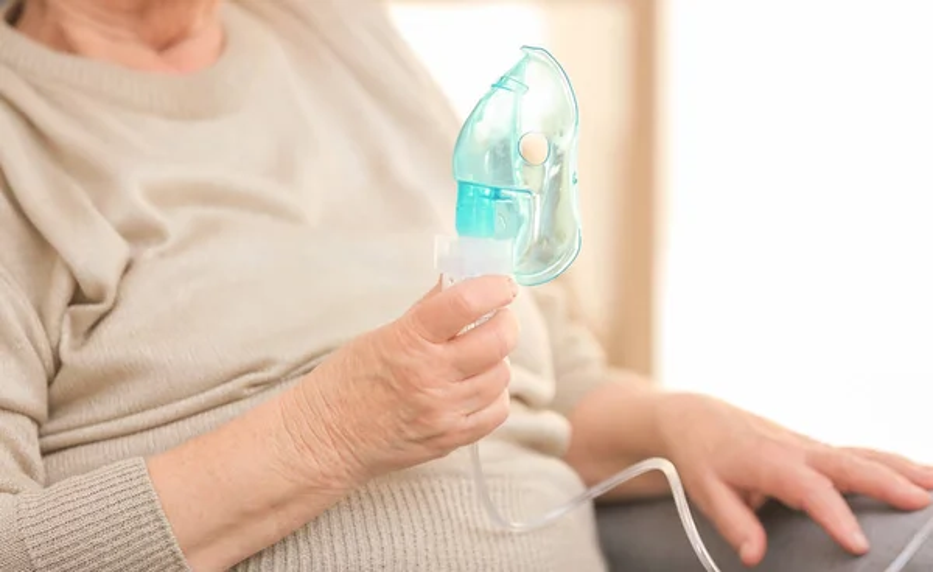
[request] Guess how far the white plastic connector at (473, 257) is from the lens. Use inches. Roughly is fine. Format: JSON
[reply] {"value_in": 32}
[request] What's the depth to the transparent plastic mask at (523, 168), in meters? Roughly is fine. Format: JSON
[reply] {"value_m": 0.83}
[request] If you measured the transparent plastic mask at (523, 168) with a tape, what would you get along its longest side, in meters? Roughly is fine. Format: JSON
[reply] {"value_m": 0.12}
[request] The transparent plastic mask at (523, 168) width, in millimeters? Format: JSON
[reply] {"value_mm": 62}
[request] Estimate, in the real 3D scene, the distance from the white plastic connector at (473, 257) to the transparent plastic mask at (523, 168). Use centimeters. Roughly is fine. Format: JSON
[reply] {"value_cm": 6}
